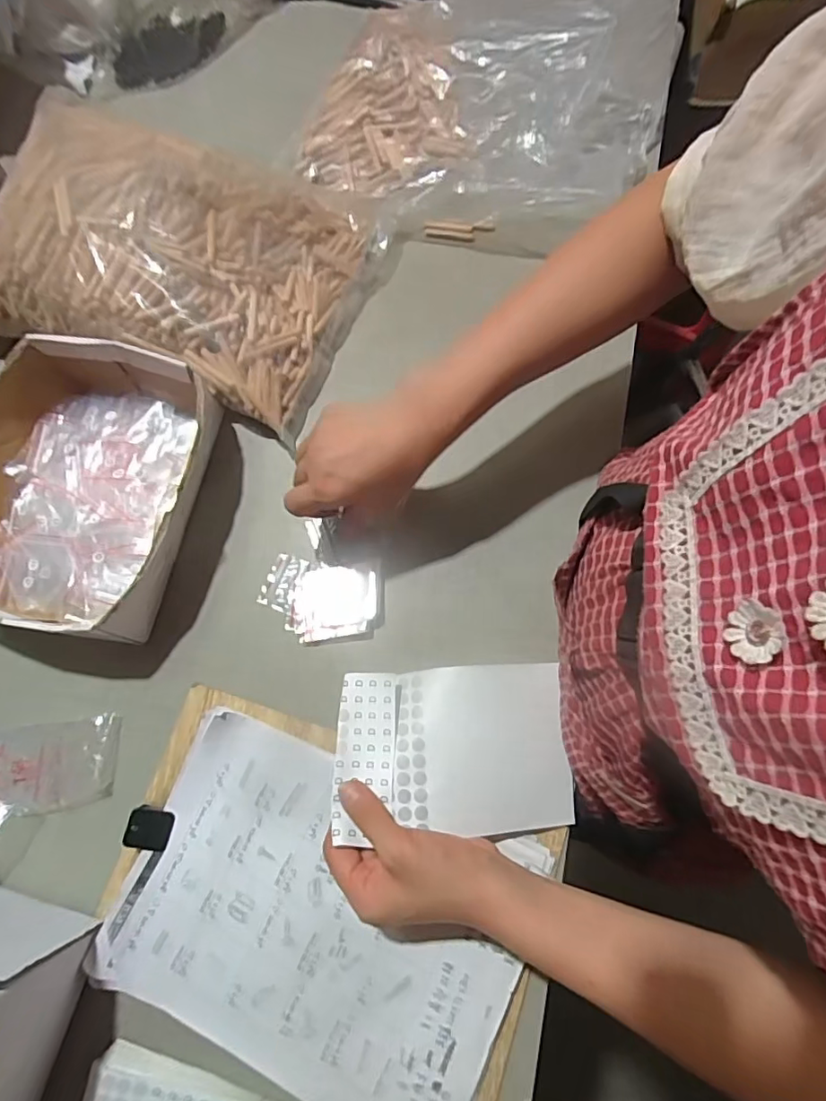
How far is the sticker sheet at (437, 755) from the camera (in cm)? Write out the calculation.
Edge pixels: (332, 776), (572, 776)
Actual size: about 18.2 cm
Size in pixels = 572 - 332 = 240 px
Focal length: about 530 px
Distance from the camera = focal length * actual size / size in pixels = 530 * 18.2 / 240 = 40.2 cm
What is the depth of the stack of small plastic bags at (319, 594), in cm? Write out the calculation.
Edge pixels: (256, 599), (381, 598)
Actual size: about 10.9 cm
Size in pixels = sqrt((381 - 256)^2 + (599 - 598)^2) = 125 px
Distance from the camera = focal length * actual size / size in pixels = 530 * 10.9 / 125 = 46.2 cm
